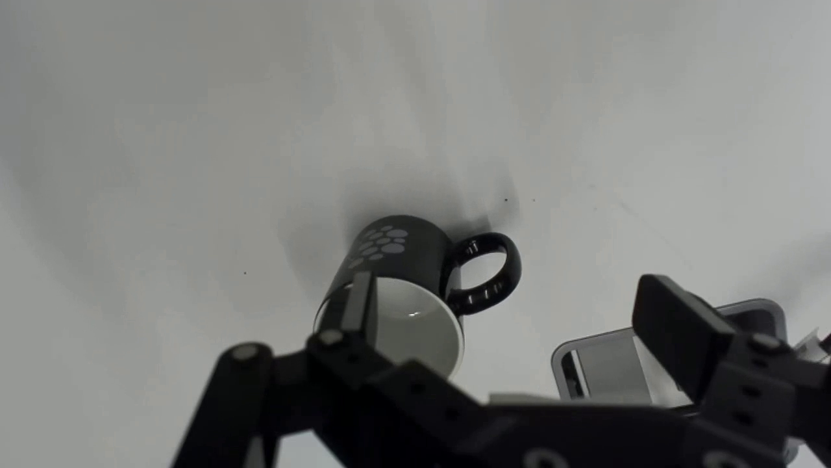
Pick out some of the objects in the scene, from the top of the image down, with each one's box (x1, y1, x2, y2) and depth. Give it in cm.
black mug: [314, 215, 521, 377], 33.4 cm
gray metal tray: [551, 298, 787, 408], 37.2 cm

